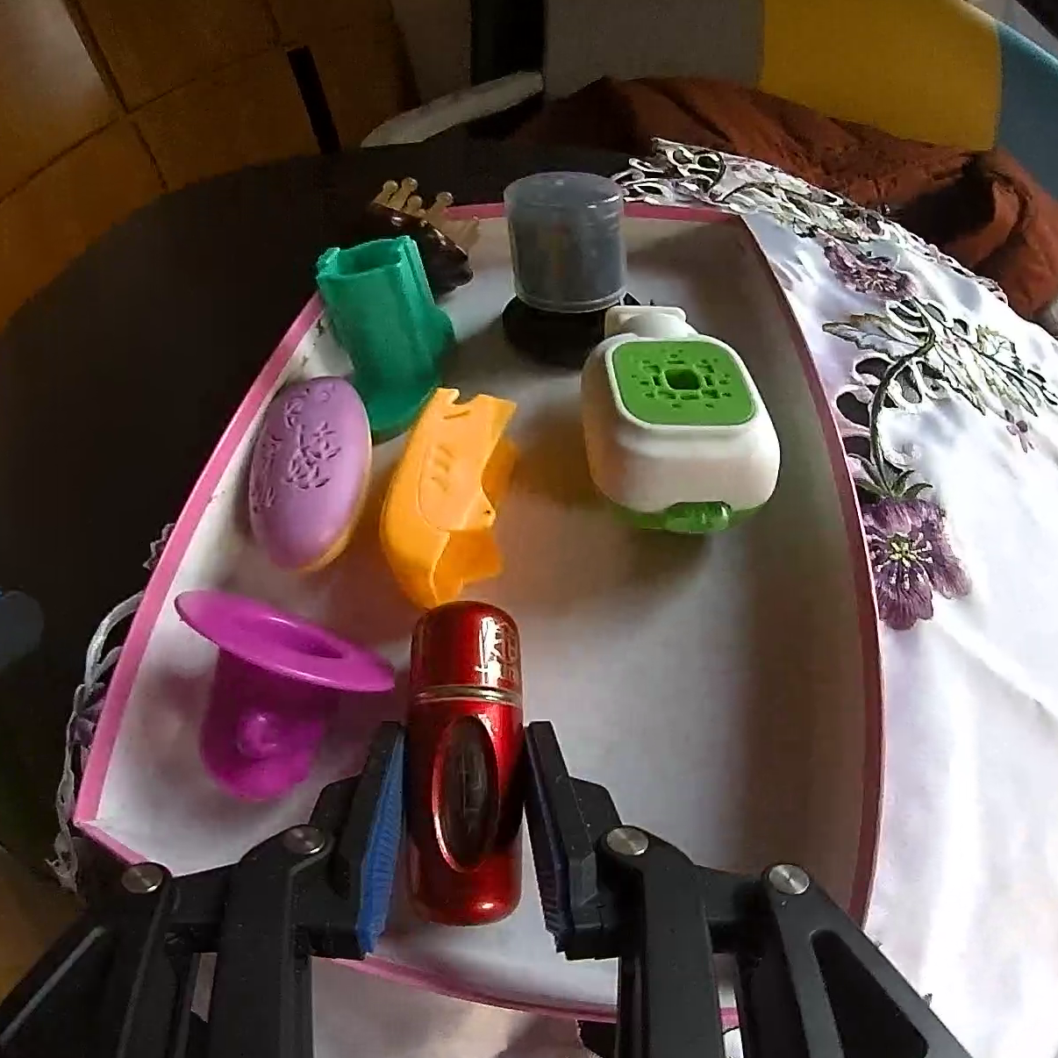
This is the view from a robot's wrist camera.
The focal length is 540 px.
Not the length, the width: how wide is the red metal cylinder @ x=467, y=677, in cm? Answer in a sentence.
From the image, the width of the red metal cylinder @ x=467, y=677 is estimated at 2.3 cm.

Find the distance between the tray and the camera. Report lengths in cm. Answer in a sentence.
The image puts the tray at a depth of 12.7 cm.

